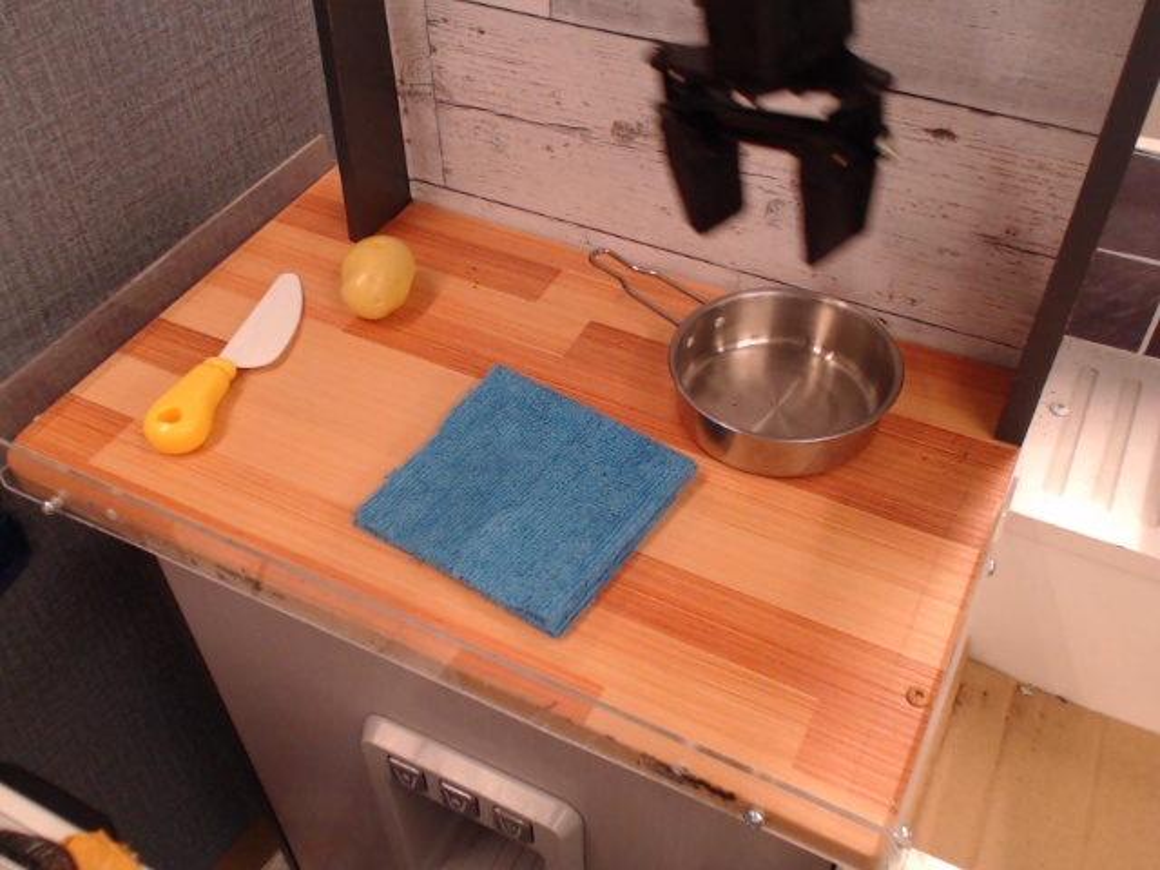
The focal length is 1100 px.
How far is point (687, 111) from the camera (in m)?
0.402
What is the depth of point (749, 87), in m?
0.369
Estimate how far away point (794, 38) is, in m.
0.364
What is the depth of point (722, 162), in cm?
42.2
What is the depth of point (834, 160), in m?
0.360
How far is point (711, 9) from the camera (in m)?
0.364
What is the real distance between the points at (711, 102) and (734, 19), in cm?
4.8
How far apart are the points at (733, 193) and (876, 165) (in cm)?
8.3
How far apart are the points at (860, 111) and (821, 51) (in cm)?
3.0
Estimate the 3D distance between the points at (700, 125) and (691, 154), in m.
0.011
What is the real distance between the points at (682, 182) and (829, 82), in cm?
7.9
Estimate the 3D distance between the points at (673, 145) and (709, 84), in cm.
2.6
